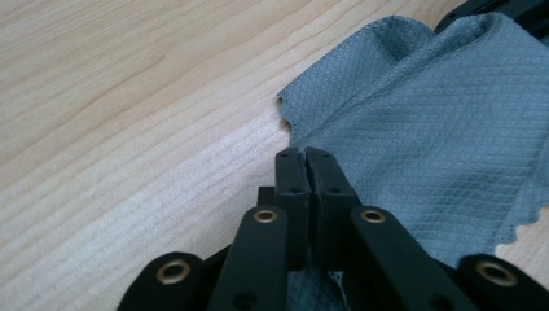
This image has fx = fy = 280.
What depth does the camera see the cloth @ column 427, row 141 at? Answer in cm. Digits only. 9.6
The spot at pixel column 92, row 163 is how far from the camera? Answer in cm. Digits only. 11.6
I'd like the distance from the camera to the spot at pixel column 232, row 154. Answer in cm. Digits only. 12.1
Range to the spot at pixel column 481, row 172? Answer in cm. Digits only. 9.3
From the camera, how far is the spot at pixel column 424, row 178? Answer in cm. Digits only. 9.4
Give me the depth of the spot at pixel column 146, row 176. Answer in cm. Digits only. 11.4
